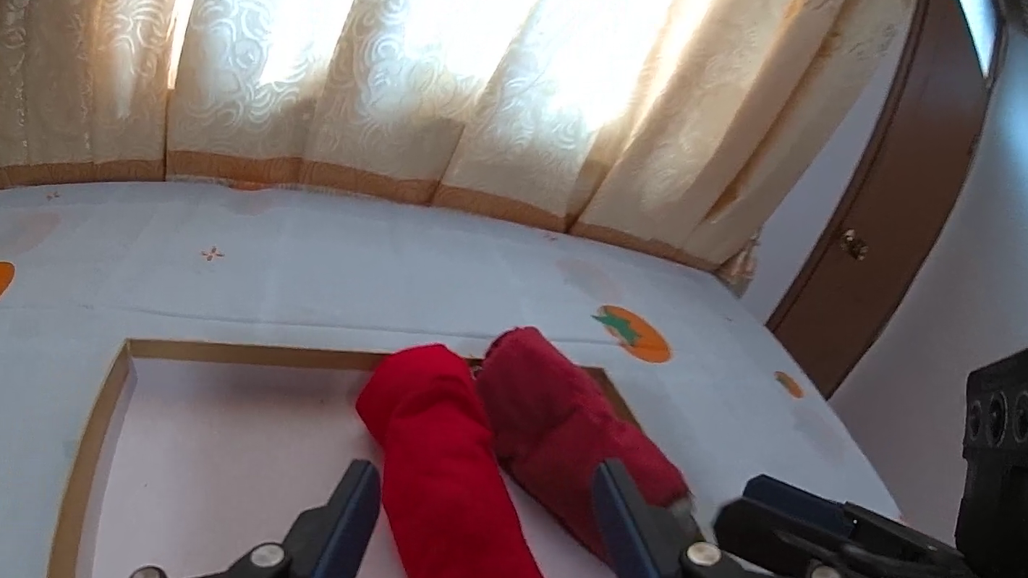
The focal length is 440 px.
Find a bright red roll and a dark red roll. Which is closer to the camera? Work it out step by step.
Bright red roll: pixel (459, 513), depth ≈ 15.3 cm
Dark red roll: pixel (563, 434), depth ≈ 21.6 cm
Depths: 15.3 < 21.6
Answer: bright red roll
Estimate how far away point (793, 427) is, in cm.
38.9
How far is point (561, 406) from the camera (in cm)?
22.2
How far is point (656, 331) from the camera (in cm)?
43.3
